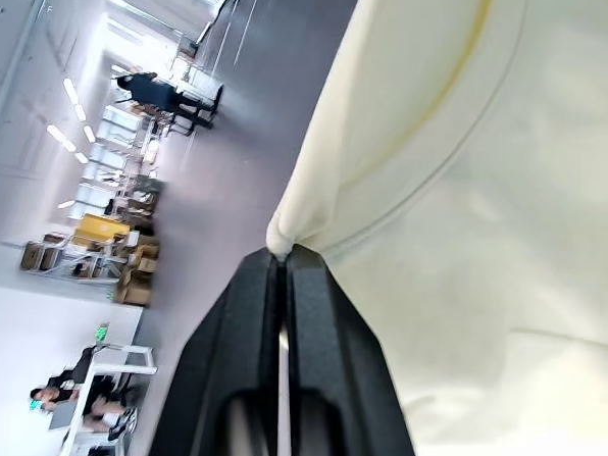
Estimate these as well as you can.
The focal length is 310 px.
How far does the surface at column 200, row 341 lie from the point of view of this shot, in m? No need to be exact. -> 0.06 m
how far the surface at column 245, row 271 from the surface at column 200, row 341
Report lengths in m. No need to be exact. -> 0.02 m
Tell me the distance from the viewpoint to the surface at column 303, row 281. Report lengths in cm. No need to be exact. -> 7 cm
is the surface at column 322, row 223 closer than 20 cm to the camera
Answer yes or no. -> yes
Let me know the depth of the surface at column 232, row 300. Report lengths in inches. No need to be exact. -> 3 in
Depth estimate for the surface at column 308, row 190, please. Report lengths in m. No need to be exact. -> 0.08 m
